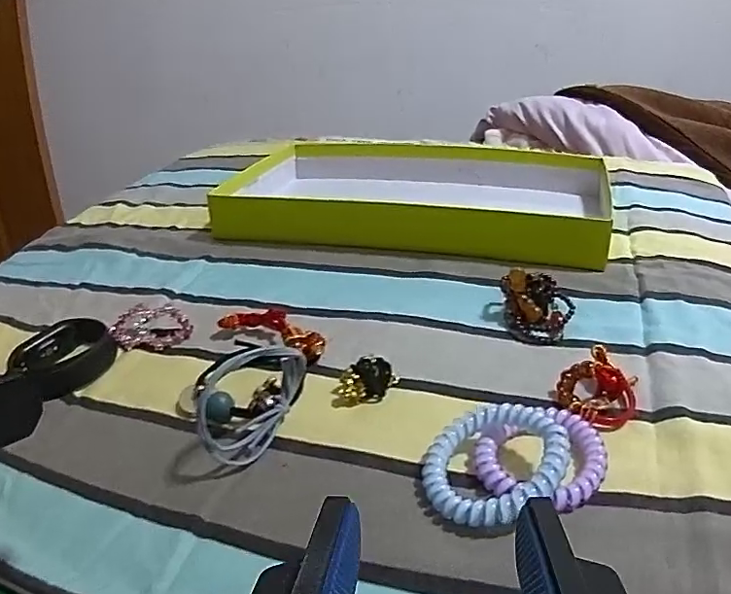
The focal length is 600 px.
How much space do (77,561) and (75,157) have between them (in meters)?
1.44

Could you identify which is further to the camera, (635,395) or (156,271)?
(156,271)

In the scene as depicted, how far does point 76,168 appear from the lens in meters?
1.40

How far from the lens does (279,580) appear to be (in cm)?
9.0

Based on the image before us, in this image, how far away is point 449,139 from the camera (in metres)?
1.55

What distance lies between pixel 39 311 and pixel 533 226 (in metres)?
0.33

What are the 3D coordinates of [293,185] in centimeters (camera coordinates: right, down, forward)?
(-6.6, -10.1, 53.4)

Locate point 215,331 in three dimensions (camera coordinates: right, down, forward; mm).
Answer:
(-82, 18, 318)

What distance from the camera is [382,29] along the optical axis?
1.39m

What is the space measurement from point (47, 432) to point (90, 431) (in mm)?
26

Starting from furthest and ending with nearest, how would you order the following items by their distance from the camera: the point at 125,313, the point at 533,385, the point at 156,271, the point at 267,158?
the point at 267,158 → the point at 156,271 → the point at 125,313 → the point at 533,385

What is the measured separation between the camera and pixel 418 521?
0.19 meters

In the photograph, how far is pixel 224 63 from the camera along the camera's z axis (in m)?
1.36

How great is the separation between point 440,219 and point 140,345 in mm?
193

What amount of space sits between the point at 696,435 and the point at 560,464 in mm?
68

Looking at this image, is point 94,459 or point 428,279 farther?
point 428,279

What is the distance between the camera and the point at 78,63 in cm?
127.6

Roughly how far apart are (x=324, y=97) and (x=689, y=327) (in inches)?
51.30

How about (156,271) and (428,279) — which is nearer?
(428,279)

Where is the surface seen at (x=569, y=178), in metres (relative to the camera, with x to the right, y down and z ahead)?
(0.166, -0.101, 0.471)

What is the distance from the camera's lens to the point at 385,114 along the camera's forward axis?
1.50m

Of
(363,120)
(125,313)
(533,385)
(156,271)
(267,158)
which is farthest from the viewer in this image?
(363,120)

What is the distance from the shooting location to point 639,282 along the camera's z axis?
1.088 ft
